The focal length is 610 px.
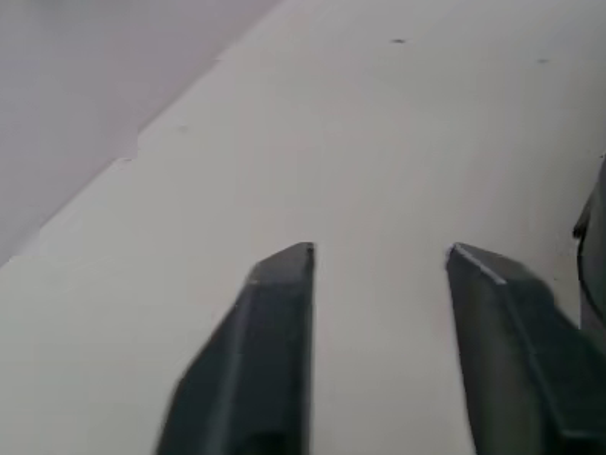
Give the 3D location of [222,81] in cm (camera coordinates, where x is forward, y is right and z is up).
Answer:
(28.1, -3.7, 6.7)

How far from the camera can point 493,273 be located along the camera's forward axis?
8.7 centimetres

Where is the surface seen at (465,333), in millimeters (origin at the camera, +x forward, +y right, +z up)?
(92, 25, -16)

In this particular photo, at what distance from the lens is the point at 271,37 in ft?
1.001

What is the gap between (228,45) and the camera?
0.311 meters

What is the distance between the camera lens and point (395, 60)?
25.5cm

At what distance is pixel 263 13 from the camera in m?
0.332

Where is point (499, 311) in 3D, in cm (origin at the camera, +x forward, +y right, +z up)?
(7.7, 2.5, -1.1)

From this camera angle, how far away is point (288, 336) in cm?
7.1

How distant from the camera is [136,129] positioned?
10.57 inches

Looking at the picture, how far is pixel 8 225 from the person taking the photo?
24.3 cm

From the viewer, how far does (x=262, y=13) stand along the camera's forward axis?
0.333 meters
